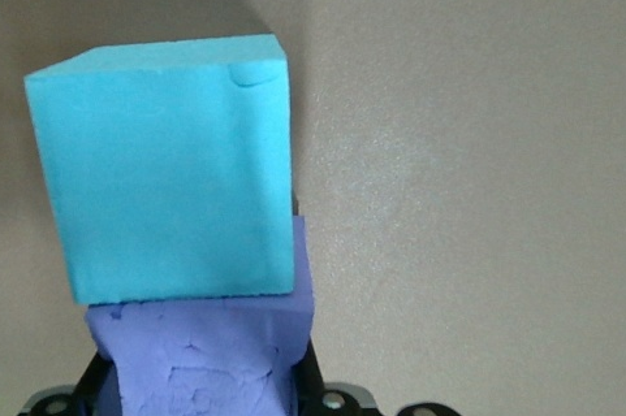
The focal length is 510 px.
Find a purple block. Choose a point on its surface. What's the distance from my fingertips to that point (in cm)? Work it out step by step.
Where the fingertips would meet: pixel (208, 354), depth ≈ 16.4 cm
Purple block: pixel (204, 364), depth ≈ 13.6 cm
Ahead = object depth - fingertip depth = 13.6 - 16.4 = -2.8 cm
Right of the fingertips ≈ 0.1 cm
Down from the fingertips ≈ -0.7 cm
Straight-line distance = √(ahead² + right² + down²) = √((-2.8)² + 0.1² + (-0.7)²) = 2.9 cm
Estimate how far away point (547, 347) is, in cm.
20.9
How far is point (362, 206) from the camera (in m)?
0.19
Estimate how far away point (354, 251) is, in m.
0.19
